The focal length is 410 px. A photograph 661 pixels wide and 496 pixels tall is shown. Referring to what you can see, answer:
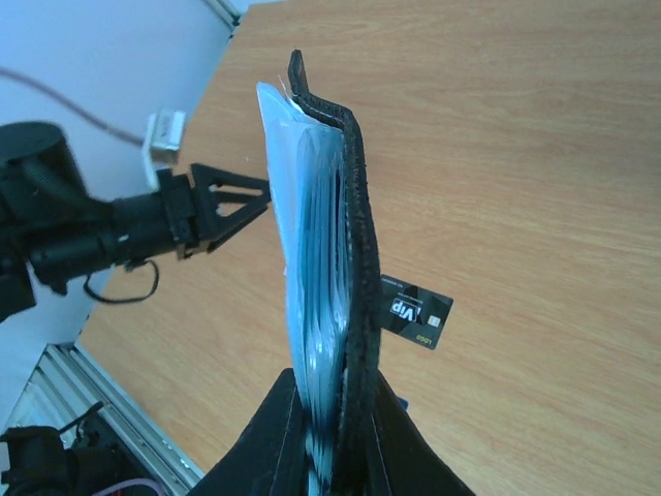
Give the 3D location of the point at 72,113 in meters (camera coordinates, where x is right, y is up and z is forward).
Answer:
(-0.424, 0.219, 0.669)

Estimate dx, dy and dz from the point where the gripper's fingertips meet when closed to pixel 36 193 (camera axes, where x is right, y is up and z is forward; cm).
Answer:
(-20.4, 7.0, 18.5)

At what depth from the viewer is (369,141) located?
0.518 m

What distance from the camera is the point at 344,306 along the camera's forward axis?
0.073 m

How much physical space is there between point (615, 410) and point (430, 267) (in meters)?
0.191

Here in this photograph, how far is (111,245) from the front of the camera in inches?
12.90

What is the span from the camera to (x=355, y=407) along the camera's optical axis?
0.213ft

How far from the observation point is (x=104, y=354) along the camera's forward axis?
65.0 centimetres

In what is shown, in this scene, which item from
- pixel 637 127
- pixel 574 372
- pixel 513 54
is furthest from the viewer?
pixel 513 54

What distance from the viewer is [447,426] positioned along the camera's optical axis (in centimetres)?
36.1

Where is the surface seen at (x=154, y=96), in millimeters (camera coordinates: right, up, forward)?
(-328, 281, 764)

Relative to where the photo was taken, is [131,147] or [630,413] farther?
[131,147]

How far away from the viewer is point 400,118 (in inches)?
19.85

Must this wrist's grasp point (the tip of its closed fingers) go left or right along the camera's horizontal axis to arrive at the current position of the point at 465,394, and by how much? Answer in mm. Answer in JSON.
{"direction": "right", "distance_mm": 123}

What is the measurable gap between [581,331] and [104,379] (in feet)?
2.144

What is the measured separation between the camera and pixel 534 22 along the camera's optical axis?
1.484ft

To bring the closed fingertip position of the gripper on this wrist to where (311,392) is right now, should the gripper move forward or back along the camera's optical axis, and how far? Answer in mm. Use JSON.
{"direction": "back", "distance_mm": 21}

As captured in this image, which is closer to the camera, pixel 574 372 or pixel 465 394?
pixel 574 372

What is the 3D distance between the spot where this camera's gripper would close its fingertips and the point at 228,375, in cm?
45.0

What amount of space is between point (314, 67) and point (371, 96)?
0.134m

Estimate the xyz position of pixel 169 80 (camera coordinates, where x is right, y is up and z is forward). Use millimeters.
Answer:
(-304, 318, 778)

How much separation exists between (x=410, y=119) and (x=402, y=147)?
0.038 meters

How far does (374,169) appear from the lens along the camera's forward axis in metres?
0.499

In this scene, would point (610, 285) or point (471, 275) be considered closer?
point (610, 285)

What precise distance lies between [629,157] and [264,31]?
2.010 feet

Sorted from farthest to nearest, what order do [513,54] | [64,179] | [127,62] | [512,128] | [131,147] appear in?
[131,147] → [127,62] → [513,54] → [512,128] → [64,179]

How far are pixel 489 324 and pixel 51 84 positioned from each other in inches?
28.39
